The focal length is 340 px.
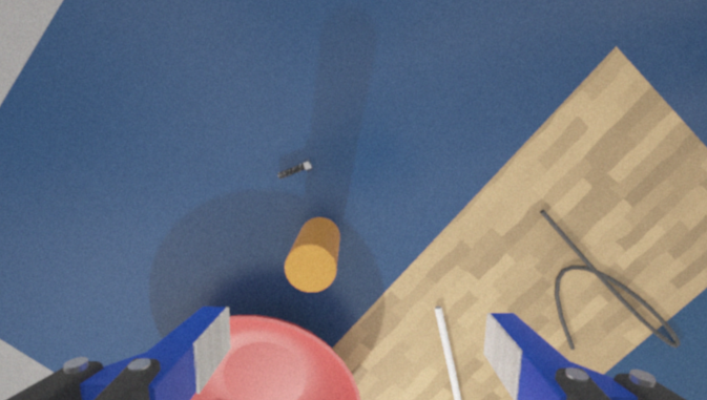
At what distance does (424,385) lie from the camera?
1.063 ft

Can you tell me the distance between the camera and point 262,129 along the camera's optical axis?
276mm

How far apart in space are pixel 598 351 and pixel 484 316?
11.9cm

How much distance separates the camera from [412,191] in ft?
0.940

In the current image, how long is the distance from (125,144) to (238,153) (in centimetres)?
9.0

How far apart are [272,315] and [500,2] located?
313mm

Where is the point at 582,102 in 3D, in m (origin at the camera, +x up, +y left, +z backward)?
(0.076, -0.180, -0.273)

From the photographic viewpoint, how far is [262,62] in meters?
0.266

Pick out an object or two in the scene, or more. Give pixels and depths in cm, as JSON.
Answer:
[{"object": "bolt", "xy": [296, 169], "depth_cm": 27.6}, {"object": "cylinder", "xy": [314, 255], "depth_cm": 22.2}]

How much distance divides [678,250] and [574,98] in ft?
0.558

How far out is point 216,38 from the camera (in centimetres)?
26.3

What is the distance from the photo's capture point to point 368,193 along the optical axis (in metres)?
0.287

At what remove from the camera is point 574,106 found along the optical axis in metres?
0.274

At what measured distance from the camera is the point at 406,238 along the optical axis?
295 millimetres

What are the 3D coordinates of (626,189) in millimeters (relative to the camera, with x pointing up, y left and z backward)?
(8, -229, -287)
